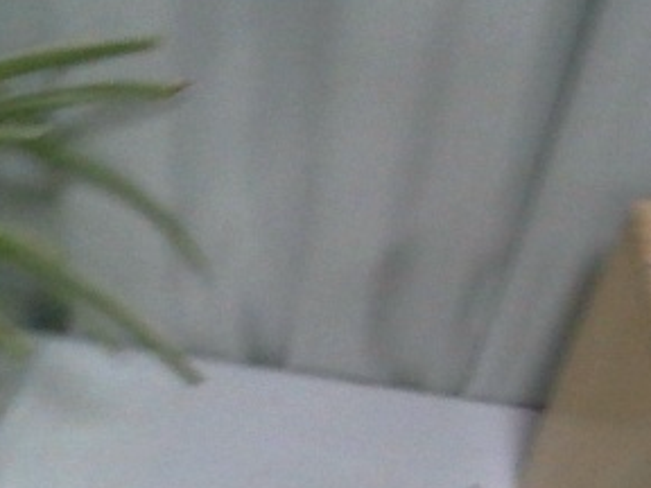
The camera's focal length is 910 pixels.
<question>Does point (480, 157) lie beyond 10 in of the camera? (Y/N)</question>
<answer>Y</answer>
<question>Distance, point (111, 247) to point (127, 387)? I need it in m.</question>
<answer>About 0.100 m, straight-line.</answer>
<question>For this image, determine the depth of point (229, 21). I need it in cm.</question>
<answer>Roughly 44.0 cm.</answer>
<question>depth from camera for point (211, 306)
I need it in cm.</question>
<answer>Approximately 55.4 cm.</answer>
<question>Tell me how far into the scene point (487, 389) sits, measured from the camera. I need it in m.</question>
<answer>0.558 m or so.</answer>
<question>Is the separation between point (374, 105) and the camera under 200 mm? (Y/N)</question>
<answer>N</answer>
